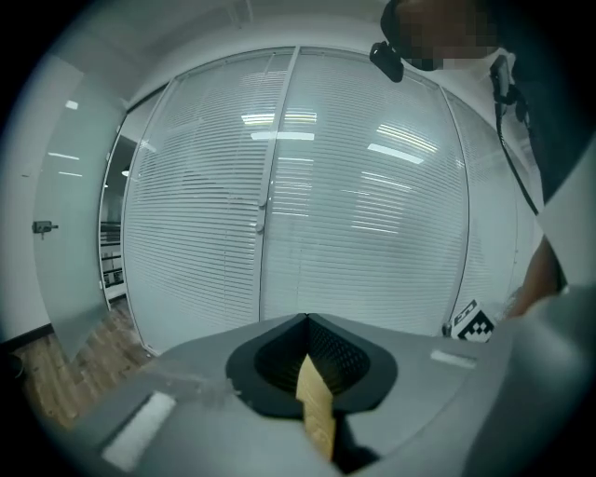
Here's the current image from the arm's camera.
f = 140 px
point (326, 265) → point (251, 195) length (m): 0.396
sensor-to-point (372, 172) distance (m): 0.493
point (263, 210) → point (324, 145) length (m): 0.354
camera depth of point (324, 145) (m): 0.496
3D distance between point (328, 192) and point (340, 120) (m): 0.338
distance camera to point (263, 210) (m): 0.520
